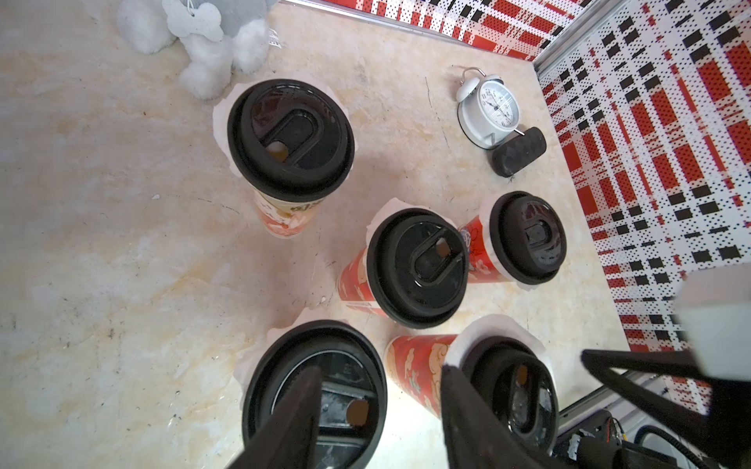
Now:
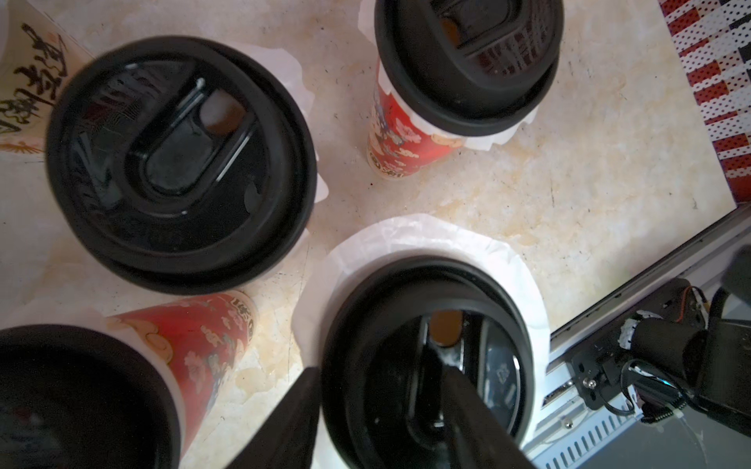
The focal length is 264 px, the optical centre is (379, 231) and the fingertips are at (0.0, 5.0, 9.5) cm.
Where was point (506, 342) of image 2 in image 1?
[546, 386]
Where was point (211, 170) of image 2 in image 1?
[444, 271]
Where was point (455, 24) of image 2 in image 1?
[525, 235]
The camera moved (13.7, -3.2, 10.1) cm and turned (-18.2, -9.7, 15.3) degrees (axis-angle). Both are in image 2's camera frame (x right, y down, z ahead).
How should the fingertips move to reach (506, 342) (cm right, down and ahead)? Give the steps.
In image 1: (546, 386)
Lens distortion: small
Without the rotation = (546, 386) rotated by (18.2, 9.7, -15.3) degrees = (620, 248)
Parallax in x = 620 − 506 = 114 px
Pixels from centre = 620 − 379 = 241 px
Depth = (focal length × move right − pixels from centre × move ahead) ÷ parallax = (264 × 13.7 − 241 × 10.1) ÷ 114 = (3616.8 − 2434.1) ÷ 114 = 1182.7 ÷ 114 = 10.4 cm
Right of the camera ≈ 5.0 cm
Down from the camera ≈ 4.1 cm
From the fingertips = (right, down, depth) − fingertips = (5.0, 4.1, 10.4) − (0.0, 5.0, 9.5) = (5.0, -0.9, 0.9) cm
Between the fingers? maybe
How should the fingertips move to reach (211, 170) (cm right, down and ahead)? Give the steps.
In image 1: (444, 271)
Lens distortion: small
Without the rotation = (444, 271) rotated by (18.2, 9.7, -15.3) degrees = (492, 161)
Parallax in x = 492 − 211 = 281 px
Pixels from centre = 492 − 379 = 113 px
Depth = (focal length × move right − pixels from centre × move ahead) ÷ parallax = (264 × 13.7 − 113 × 10.1) ÷ 281 = (3616.8 − 1141.3) ÷ 281 = 2475.5 ÷ 281 = 8.8 cm
Right of the camera = (x − centre x) × depth ÷ focal length = (211 − 379) × 8.8 ÷ 264 = -5.6 cm
Down from the camera = (y − centre y) × depth ÷ focal length = (170 − 231) × 8.8 ÷ 264 = -2.0 cm
From the fingertips = (right, down, depth) − fingertips = (-5.6, -2.0, 8.8) − (0.0, 5.0, 9.5) = (-5.6, -7.0, -0.7) cm
Between the fingers? no
